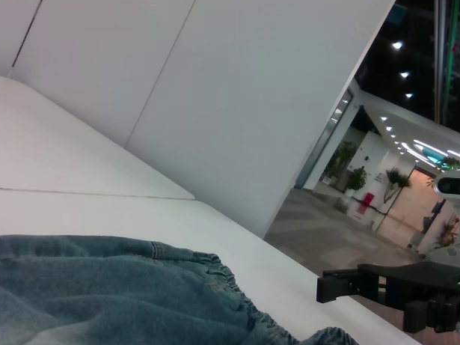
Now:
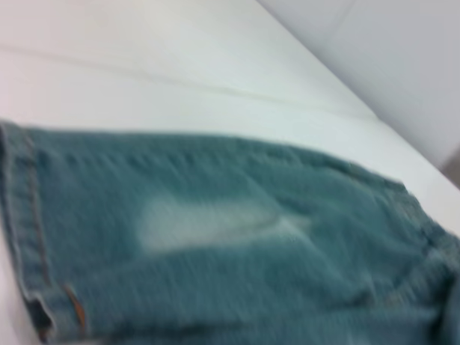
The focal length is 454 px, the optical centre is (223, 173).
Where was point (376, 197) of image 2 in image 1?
[184, 275]
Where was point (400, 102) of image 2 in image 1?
[211, 178]
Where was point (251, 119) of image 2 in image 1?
[22, 215]
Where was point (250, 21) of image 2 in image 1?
[37, 118]
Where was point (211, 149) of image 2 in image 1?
out of view
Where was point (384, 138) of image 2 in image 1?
[201, 215]
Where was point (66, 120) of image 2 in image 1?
out of view
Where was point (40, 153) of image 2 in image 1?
out of view
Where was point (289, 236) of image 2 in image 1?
out of view
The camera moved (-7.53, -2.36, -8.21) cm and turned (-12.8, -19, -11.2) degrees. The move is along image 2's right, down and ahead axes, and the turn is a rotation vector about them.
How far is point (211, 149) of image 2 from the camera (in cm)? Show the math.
Same point in image 1: out of view, so can't triangulate
Depth ≈ 46.2 cm
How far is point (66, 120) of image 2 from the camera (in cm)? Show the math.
Same point in image 1: out of view, so can't triangulate
Depth ≈ 38.5 cm
